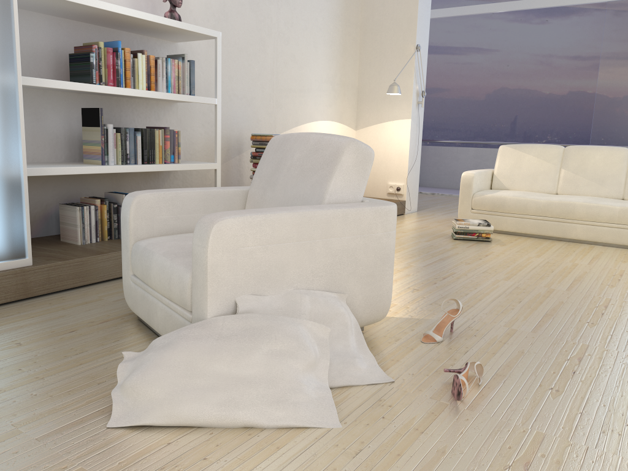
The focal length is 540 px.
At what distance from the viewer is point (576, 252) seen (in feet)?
14.4

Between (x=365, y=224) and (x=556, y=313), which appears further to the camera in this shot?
(x=556, y=313)

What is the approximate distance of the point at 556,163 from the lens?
5.40m

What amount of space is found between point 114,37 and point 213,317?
2.69 m

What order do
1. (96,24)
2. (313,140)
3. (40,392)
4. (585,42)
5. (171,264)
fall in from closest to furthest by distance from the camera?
1. (40,392)
2. (171,264)
3. (313,140)
4. (96,24)
5. (585,42)

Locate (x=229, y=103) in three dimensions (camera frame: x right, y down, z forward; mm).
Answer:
(-732, -1134, 4689)

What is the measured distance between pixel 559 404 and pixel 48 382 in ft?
5.56

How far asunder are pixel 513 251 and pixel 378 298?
97.0 inches

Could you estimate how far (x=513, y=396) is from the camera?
1.83m

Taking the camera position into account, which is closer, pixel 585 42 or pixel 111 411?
pixel 111 411

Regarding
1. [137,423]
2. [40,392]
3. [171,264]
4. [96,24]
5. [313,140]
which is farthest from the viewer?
[96,24]

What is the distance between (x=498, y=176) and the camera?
5670 mm

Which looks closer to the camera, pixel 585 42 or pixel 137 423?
pixel 137 423

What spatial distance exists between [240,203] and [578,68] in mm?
12582

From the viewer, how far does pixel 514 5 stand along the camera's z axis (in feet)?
25.5

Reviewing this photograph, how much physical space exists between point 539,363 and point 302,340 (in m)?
1.01

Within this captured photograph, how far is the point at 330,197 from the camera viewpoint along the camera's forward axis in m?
2.20

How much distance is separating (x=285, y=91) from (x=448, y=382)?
398cm

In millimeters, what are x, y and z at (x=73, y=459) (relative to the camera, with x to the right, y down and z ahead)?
(-618, 575, 1399)

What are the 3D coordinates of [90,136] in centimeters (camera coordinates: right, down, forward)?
(-136, -60, 332)

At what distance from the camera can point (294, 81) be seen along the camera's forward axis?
17.8 feet

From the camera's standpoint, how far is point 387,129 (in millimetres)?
6309

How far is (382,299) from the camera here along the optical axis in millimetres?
2280
